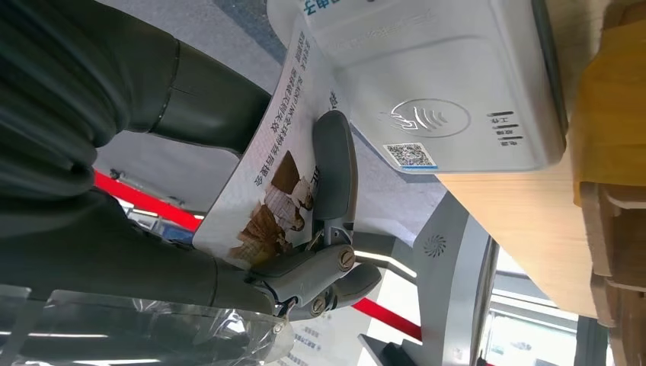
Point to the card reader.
(435, 85)
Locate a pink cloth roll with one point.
Can't see any pink cloth roll.
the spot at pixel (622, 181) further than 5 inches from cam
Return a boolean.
False
